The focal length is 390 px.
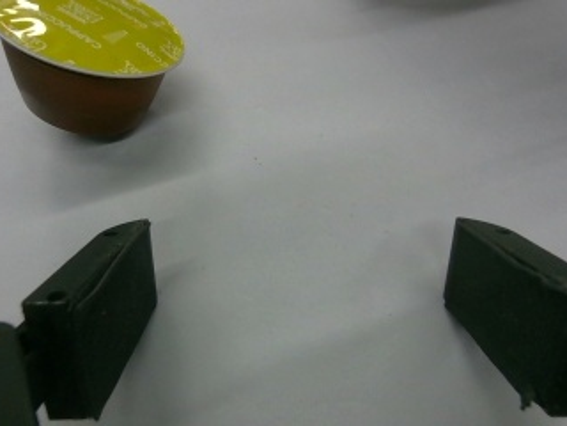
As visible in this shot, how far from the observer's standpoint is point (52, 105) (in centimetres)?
11.0

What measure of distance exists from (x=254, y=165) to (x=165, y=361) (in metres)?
0.063

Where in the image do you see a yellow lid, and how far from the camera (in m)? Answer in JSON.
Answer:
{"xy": [84, 55], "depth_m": 0.103}

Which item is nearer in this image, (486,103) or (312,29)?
(486,103)

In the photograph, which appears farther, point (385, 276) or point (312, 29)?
point (312, 29)

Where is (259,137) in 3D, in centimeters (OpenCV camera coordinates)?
(-0.8, -2.6, 13.1)

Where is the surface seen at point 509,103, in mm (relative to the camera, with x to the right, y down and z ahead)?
(83, -40, 143)

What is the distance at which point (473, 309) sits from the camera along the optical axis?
0.081 metres

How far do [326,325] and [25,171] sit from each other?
105mm

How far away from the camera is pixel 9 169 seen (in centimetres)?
12.0

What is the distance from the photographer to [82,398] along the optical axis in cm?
6.2

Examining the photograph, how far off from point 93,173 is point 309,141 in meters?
0.071

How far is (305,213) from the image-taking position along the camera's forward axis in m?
0.115

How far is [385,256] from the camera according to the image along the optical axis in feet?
0.360

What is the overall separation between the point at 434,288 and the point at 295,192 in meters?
0.048

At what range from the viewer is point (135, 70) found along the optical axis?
108 mm

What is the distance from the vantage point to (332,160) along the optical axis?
0.126m
